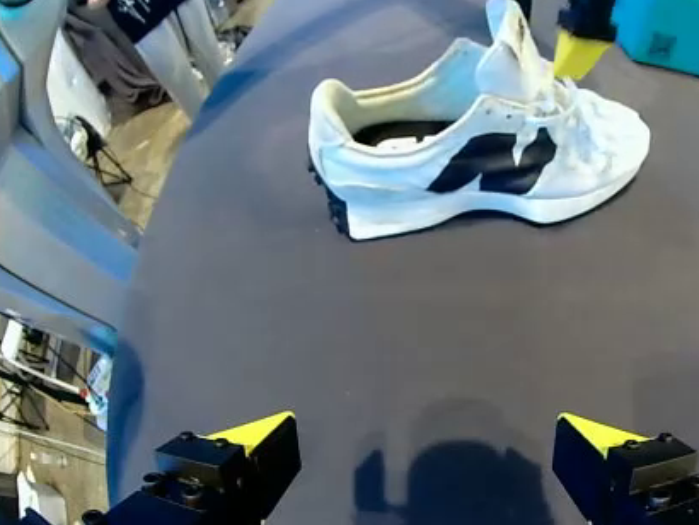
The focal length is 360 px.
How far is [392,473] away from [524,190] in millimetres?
224

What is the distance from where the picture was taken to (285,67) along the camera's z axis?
1.583 feet

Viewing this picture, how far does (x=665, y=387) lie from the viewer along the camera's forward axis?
0.173 m

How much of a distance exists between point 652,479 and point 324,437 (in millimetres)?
224

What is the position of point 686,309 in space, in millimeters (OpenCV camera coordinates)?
(263, 33, 189)

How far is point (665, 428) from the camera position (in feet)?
0.525

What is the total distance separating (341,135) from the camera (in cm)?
22.2

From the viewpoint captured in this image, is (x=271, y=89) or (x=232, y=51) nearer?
(x=271, y=89)

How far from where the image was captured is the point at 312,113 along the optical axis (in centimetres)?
22.0

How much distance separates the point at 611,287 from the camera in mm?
220

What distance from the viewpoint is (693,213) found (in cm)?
21.8

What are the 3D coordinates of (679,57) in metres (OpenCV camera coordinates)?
(0.431, -0.313, 0.277)

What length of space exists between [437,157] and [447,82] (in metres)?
0.071

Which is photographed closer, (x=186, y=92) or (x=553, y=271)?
(x=553, y=271)

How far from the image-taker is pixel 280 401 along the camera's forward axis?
0.260 meters

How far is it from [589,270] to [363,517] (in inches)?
9.91

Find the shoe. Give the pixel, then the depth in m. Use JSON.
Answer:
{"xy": [473, 152], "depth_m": 0.216}

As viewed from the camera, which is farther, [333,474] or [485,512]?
[333,474]

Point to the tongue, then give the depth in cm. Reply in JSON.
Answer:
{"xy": [512, 41], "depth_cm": 17.7}
